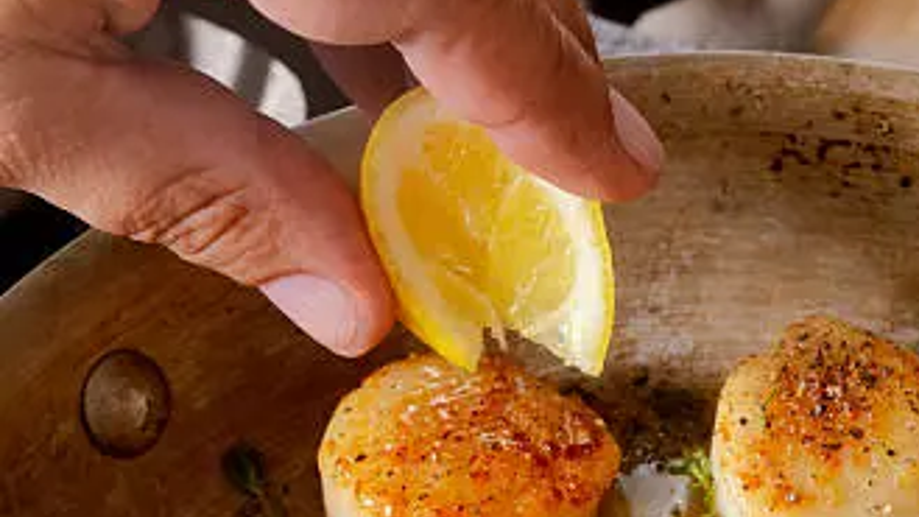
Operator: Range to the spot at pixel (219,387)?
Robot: 574 millimetres.
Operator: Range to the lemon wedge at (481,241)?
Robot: 542 millimetres.
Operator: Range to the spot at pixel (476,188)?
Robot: 537 millimetres.
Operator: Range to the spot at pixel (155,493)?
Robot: 566 millimetres.
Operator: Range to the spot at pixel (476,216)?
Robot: 540 millimetres.
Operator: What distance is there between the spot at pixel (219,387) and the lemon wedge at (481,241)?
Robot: 59 millimetres.
